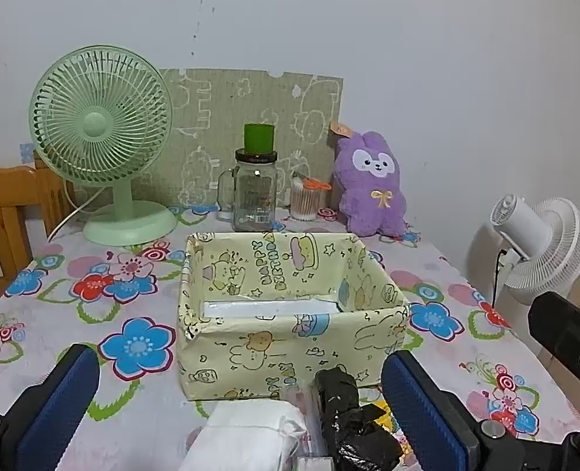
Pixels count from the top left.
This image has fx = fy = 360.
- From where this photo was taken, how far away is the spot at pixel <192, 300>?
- ~0.311 m
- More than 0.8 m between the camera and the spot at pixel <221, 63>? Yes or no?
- No
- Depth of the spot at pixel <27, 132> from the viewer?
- ~0.583 m
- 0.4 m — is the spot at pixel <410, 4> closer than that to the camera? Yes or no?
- No
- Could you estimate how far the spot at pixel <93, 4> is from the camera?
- ~0.516 m
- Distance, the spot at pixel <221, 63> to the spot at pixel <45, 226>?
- ~0.499 m
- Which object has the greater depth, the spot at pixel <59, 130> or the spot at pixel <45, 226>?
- The spot at pixel <45, 226>
